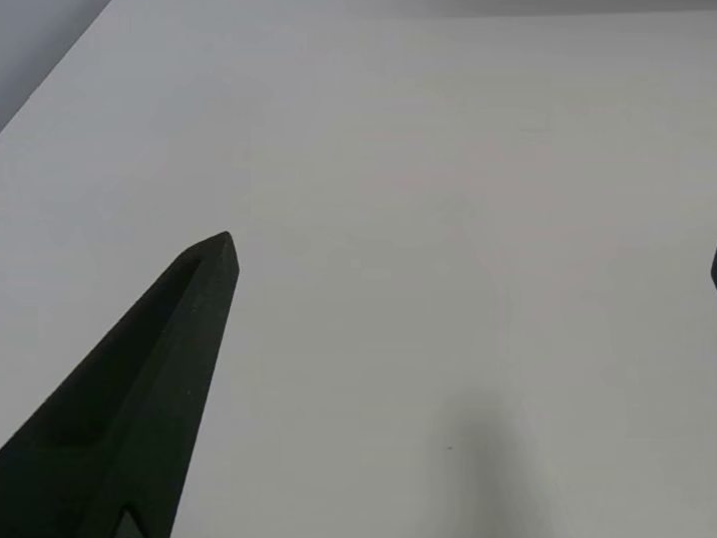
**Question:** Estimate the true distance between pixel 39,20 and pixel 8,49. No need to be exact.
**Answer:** 0.04 m

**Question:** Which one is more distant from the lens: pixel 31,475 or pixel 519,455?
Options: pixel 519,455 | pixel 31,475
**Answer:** pixel 519,455

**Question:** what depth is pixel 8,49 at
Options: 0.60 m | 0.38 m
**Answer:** 0.38 m

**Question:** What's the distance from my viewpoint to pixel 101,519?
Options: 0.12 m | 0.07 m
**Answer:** 0.07 m

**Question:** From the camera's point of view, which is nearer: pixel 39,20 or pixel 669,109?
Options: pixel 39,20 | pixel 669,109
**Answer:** pixel 669,109

